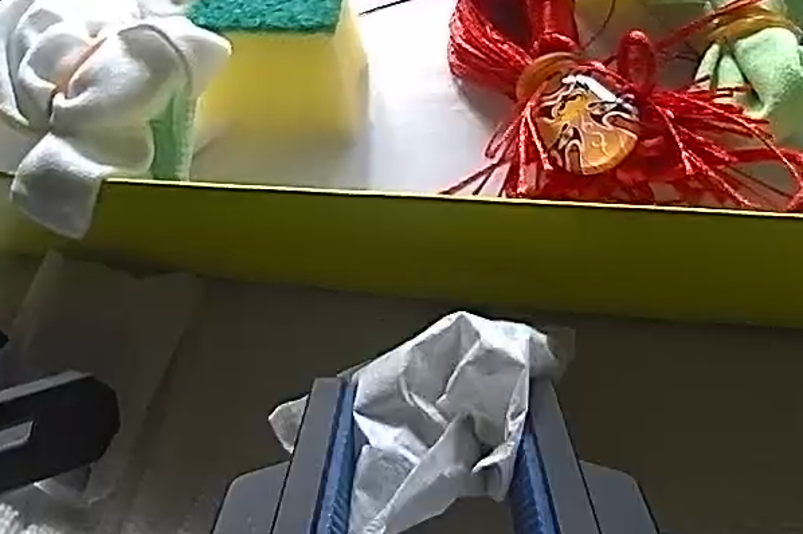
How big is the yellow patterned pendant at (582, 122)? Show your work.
True size ~ 2.1 cm
Opposite edges: (554, 166), (608, 83)
Apparent size = sqrt((608 - 554)**2 + (166 - 83)**2) = 99 px
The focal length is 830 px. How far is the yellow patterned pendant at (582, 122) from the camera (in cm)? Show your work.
Distance from the camera = focal length * true size / apparent size = 830 * 2.1 / 99 = 17.6 cm
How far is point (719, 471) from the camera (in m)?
0.129
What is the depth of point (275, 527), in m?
0.084
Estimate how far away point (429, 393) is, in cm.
11.2
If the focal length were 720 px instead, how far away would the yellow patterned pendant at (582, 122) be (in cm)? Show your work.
Distance from the camera = focal length * true size / apparent size = 720 * 2.1 / 99 = 15.3 cm
